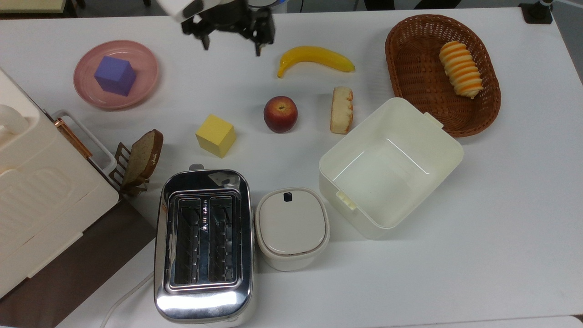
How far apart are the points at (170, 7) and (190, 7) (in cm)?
2.4
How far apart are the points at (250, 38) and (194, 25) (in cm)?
10.0
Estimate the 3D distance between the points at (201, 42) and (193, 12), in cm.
17.3
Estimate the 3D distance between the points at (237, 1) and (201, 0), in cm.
6.0
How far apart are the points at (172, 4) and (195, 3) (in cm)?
2.8
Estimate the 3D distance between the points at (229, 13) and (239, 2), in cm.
2.1
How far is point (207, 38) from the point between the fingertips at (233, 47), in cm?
4.7
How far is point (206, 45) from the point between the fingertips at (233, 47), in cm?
4.8
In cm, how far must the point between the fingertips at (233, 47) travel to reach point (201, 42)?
5.5
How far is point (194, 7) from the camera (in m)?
0.524
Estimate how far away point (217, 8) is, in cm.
56.3
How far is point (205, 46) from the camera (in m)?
0.705
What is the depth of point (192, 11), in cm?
52.8
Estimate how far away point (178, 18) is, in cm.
52.3
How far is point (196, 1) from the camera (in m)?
0.517
